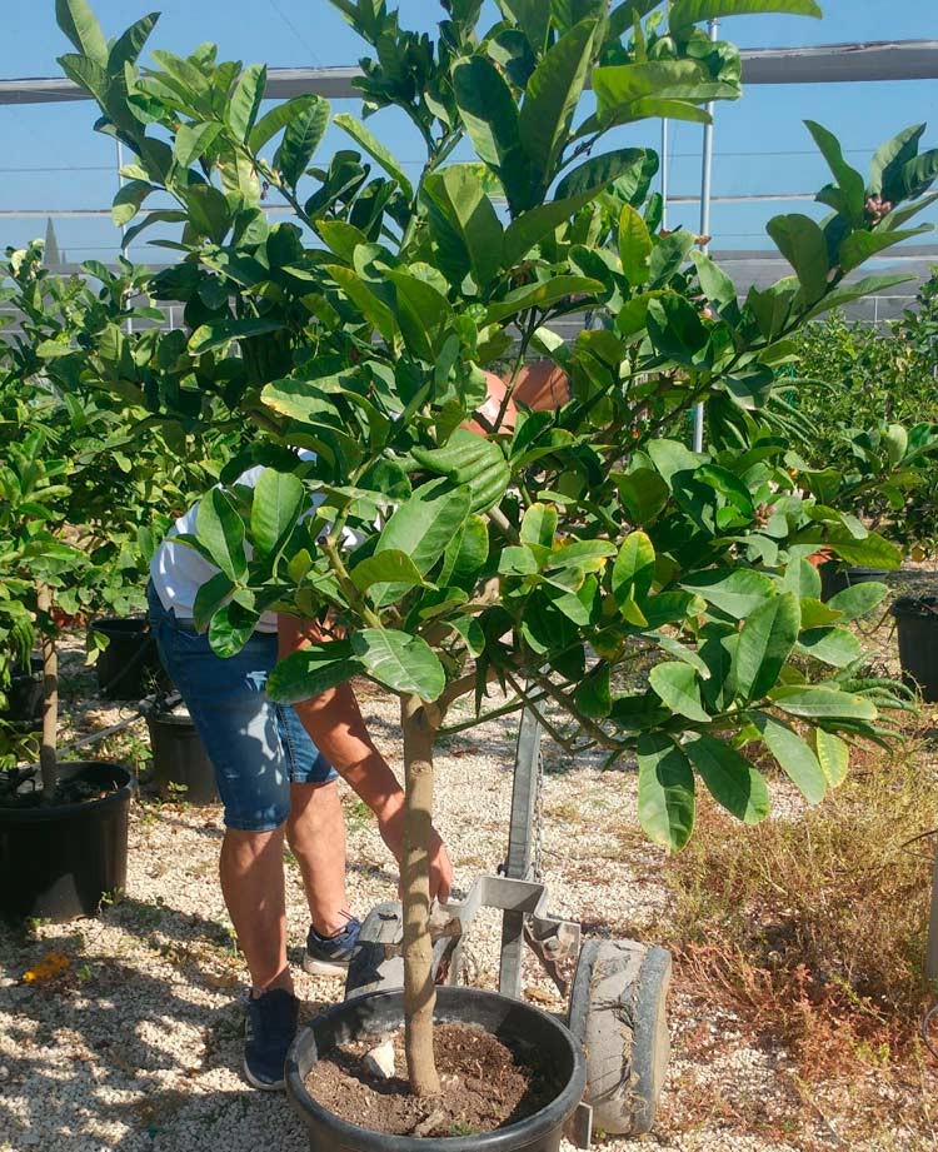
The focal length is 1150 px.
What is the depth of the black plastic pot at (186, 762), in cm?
396.9
